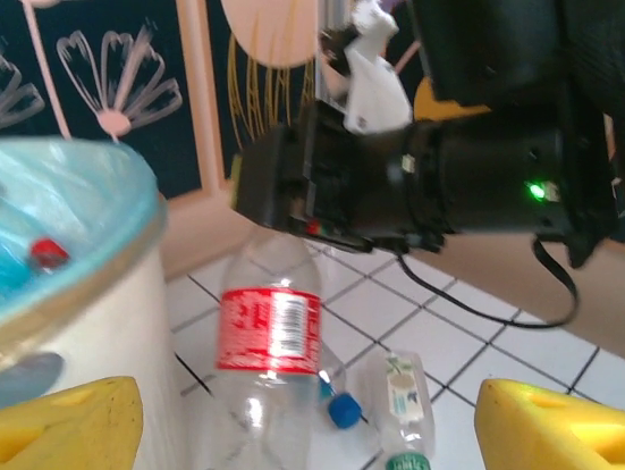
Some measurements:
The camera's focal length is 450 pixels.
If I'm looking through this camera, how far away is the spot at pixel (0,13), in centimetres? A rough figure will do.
46 cm

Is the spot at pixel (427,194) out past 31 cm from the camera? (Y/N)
N

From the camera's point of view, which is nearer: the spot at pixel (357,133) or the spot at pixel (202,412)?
the spot at pixel (357,133)

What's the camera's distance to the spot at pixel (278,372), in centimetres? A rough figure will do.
24 cm

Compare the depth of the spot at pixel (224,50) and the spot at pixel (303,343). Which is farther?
the spot at pixel (224,50)

